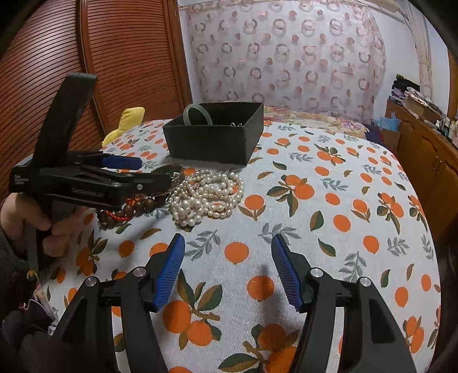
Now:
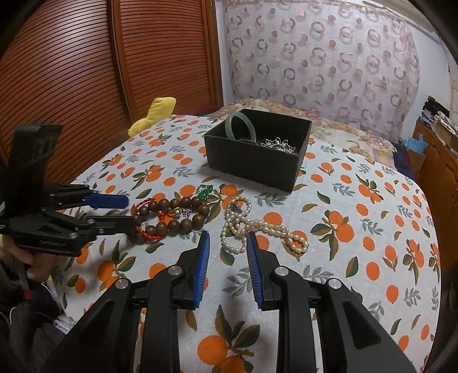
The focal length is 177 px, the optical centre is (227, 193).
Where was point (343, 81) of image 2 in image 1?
[309, 73]
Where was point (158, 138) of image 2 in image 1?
[128, 142]
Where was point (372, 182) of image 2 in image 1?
[332, 148]
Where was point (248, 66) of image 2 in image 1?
[214, 72]
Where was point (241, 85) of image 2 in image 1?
[209, 91]
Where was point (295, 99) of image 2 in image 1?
[263, 97]
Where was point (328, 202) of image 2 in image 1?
[284, 168]
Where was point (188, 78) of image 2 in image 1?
[156, 89]
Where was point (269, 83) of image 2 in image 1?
[237, 85]
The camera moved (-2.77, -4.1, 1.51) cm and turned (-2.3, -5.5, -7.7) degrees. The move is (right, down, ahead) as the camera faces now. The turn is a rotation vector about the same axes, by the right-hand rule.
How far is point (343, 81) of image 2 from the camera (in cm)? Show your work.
Match in image 1: (309, 73)
Lens distortion: too large to triangulate
Depth by eye ~ 128.6 cm
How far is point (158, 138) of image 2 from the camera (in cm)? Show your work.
Match in image 1: (128, 142)
Lens distortion: too large to triangulate
Depth by eye ~ 37.1 cm
